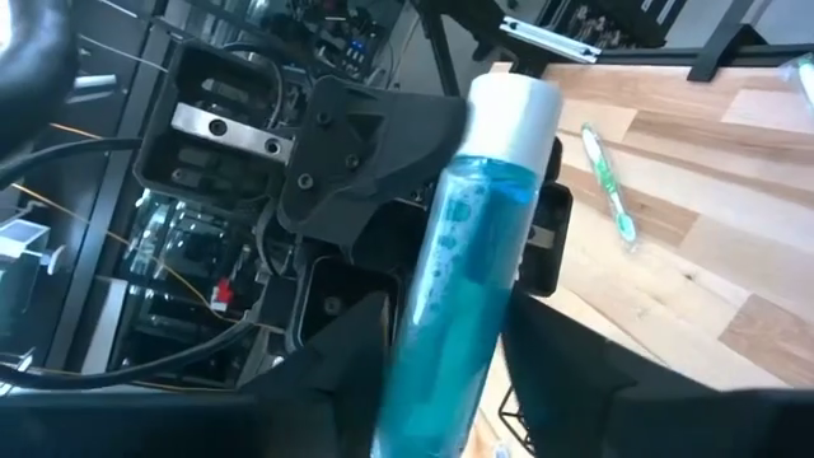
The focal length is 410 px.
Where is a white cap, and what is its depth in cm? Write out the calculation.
Position in the image: (515, 102)
Opposite edges: (470, 111), (555, 132)
Apparent size = sqrt((555 - 470)^2 + (132 - 111)^2) = 88 px
True size ≈ 2.0 cm
Distance from the camera = focal length * true size / apparent size = 410 * 2.0 / 88 = 9.3 cm
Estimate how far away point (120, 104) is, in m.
3.920
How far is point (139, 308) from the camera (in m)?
4.465
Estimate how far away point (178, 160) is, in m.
0.145
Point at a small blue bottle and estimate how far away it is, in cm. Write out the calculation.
Position in the image: (485, 204)
Opposite edges: (420, 258), (513, 284)
Apparent size = sqrt((513 - 420)^2 + (284 - 258)^2) = 97 px
True size ≈ 2.2 cm
Distance from the camera = focal length * true size / apparent size = 410 * 2.2 / 97 = 9.3 cm
